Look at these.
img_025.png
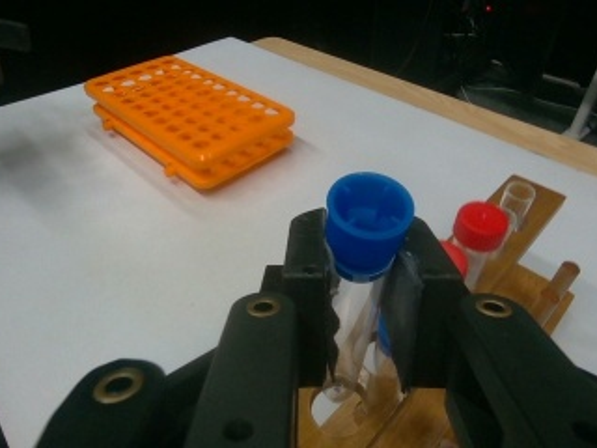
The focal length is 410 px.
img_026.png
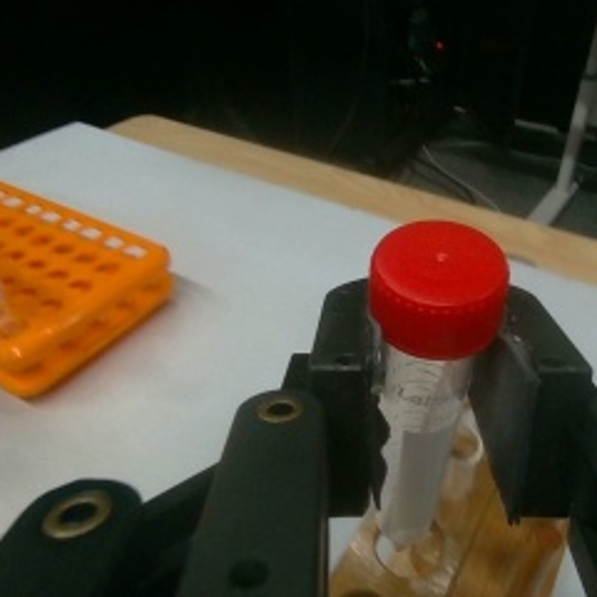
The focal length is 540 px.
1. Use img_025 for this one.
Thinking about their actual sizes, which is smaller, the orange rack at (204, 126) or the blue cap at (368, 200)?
blue cap
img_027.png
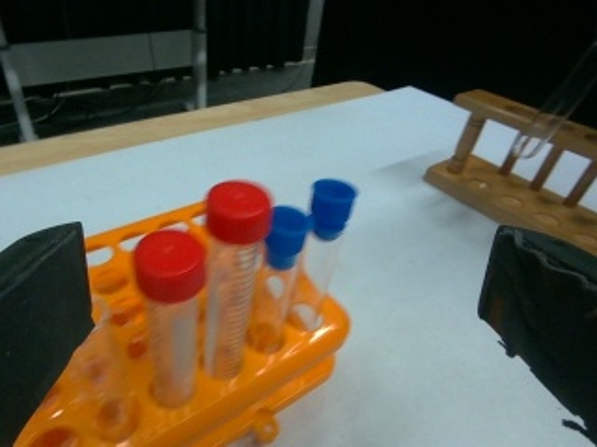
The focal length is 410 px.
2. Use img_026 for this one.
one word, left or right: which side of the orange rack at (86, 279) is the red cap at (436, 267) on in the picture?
right
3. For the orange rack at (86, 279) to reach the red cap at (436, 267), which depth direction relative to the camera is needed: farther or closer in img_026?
closer
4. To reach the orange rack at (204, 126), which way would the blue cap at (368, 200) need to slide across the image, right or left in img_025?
left
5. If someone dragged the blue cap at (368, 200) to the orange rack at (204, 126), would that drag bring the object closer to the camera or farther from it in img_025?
farther
